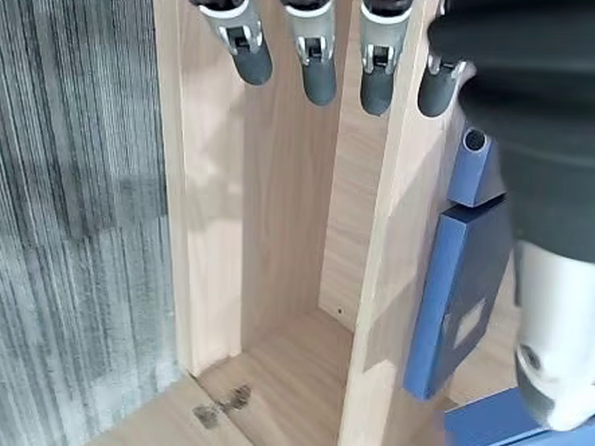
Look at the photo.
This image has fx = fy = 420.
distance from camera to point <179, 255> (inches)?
about 29.9 inches
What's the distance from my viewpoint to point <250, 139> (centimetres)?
about 72.8 centimetres
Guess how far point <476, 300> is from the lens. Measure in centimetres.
about 60.0 centimetres
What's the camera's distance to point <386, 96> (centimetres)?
about 17.1 centimetres
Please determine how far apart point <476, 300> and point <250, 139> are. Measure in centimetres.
about 44.8 centimetres
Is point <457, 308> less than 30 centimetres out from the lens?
no
